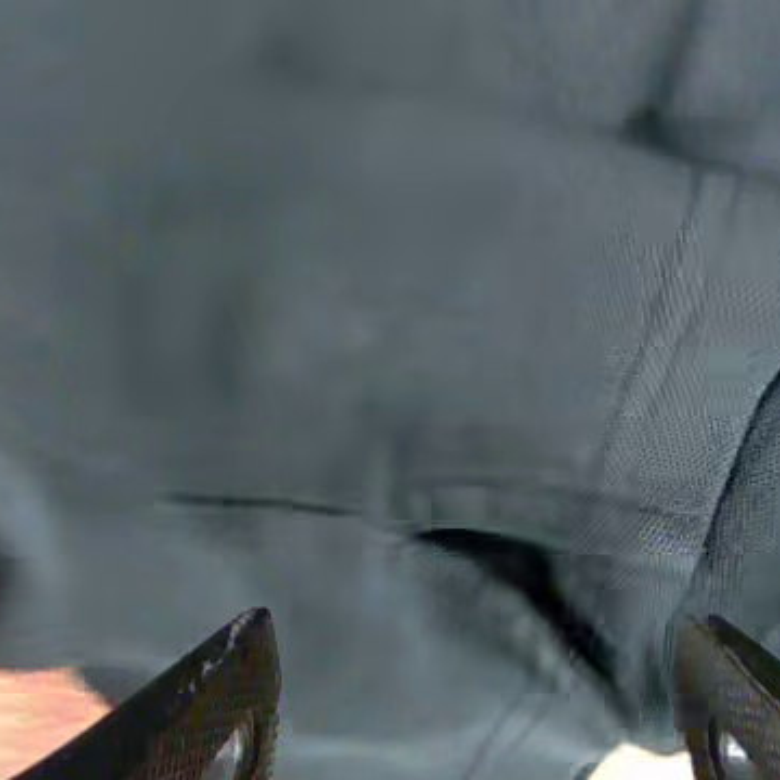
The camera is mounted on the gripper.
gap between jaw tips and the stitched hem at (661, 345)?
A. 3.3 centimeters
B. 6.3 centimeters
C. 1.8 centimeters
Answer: B
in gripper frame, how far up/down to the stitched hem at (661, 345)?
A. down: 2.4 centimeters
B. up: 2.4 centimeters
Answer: B
